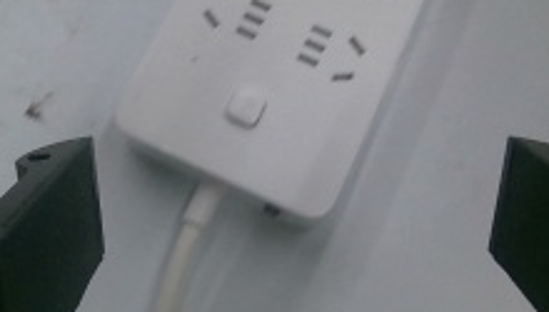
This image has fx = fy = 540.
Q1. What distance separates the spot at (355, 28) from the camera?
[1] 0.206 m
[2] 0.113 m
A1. 1

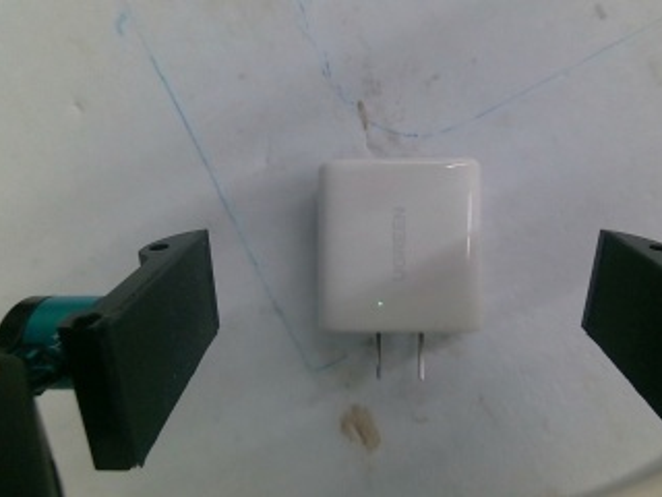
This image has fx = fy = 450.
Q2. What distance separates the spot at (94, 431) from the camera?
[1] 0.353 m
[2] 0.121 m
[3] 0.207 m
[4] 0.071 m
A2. 4

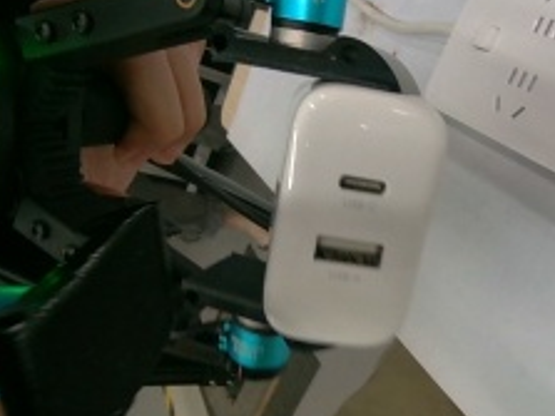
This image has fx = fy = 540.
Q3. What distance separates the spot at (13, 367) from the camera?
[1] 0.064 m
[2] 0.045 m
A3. 1

